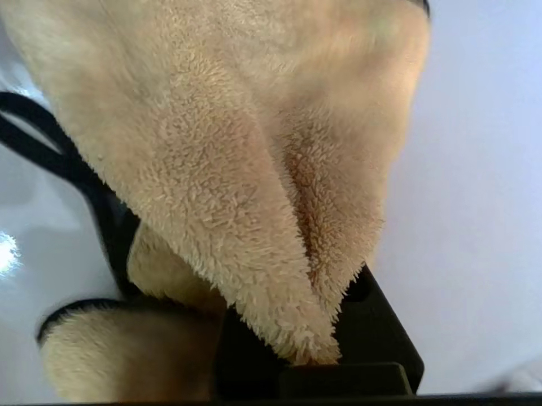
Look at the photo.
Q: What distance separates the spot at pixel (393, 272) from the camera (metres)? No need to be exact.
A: about 0.20 m
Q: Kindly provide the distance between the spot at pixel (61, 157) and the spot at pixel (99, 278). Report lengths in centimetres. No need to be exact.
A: about 5 cm
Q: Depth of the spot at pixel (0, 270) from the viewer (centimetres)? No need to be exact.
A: about 14 cm
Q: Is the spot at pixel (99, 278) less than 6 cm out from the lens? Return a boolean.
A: false
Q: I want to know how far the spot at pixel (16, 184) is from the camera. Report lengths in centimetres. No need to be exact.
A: about 13 cm
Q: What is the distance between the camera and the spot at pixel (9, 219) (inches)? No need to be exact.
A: about 5 in
